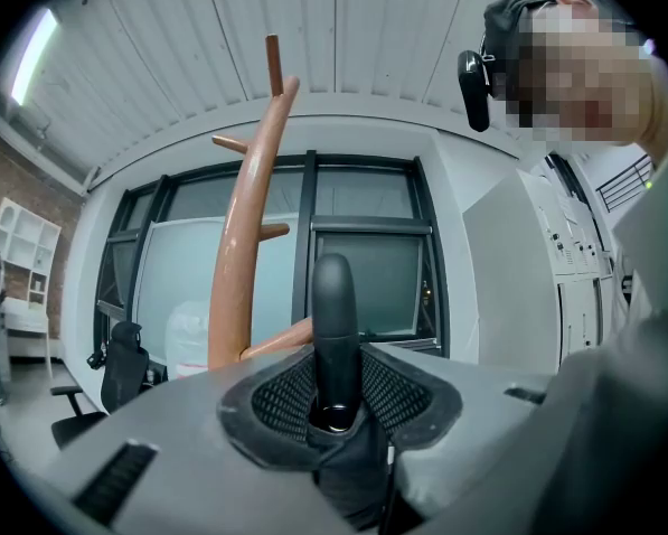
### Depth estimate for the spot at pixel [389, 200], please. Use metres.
1.39 m, roughly.

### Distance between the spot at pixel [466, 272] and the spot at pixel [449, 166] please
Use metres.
Around 0.76 m, point to point.

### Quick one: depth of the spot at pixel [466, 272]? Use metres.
It's about 0.82 m away.

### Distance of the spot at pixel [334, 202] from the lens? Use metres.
It's about 1.38 m away.

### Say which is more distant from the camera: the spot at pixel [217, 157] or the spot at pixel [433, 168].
The spot at pixel [217, 157] is further.

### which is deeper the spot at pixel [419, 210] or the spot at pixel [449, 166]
The spot at pixel [419, 210] is the more distant one.

